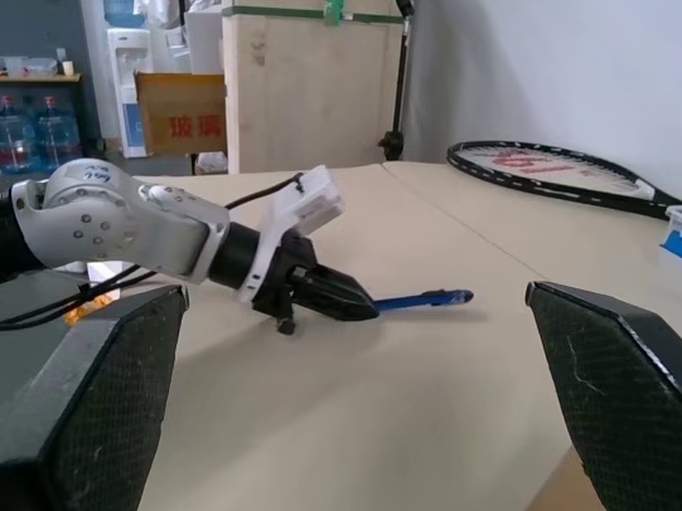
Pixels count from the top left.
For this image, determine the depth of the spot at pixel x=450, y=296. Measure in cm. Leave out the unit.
41.1
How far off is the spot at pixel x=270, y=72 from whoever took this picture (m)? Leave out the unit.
1.111
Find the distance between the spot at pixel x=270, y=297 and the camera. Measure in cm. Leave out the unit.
36.3
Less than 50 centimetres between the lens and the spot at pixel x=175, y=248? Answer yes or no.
Yes.
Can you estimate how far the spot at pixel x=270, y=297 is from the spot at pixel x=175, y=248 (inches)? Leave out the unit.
3.0
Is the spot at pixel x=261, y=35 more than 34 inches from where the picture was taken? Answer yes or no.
Yes.
